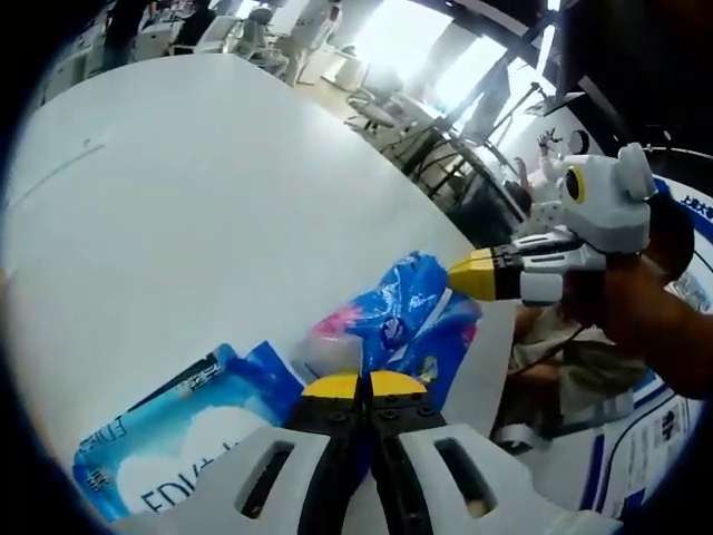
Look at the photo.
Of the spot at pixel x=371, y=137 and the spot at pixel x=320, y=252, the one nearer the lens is the spot at pixel x=320, y=252.
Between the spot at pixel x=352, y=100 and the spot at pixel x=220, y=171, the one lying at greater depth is the spot at pixel x=352, y=100.
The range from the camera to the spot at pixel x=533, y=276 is 12.1 centimeters.
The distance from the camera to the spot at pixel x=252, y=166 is 23.0 centimeters.
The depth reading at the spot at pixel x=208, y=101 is 26.1 centimeters.
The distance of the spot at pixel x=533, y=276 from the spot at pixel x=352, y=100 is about 243.0 centimeters.
